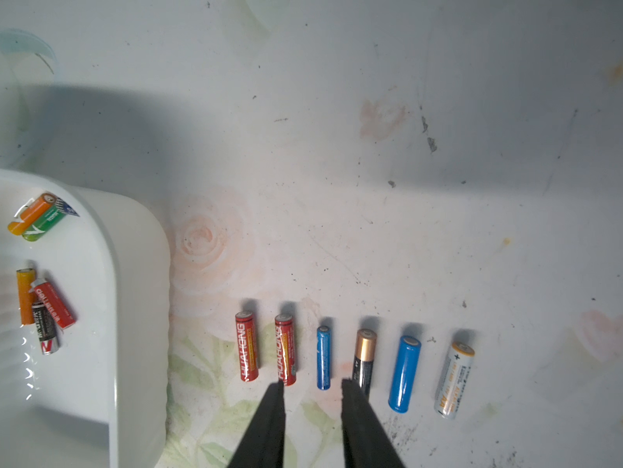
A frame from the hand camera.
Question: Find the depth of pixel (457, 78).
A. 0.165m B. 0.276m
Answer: A

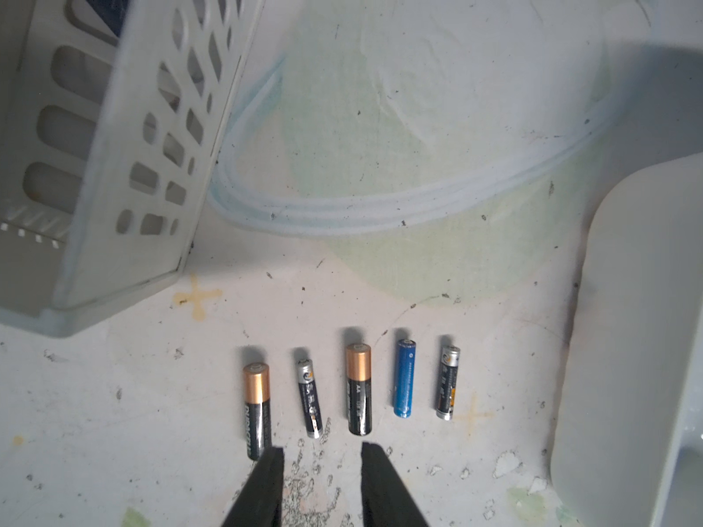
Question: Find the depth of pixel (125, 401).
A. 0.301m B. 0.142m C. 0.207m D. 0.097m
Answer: B

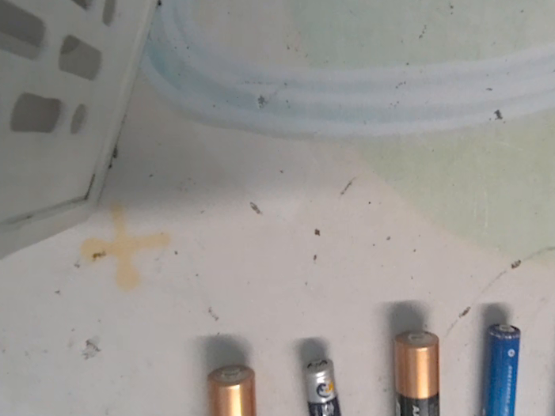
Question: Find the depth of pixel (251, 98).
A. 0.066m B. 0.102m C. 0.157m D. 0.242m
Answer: C

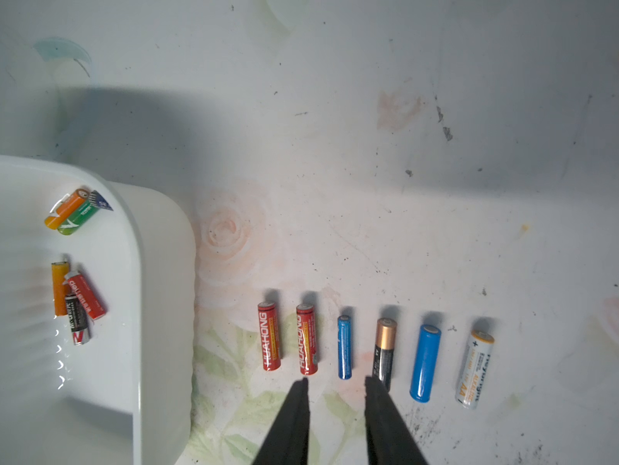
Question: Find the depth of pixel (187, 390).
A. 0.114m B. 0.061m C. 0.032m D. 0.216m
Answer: D

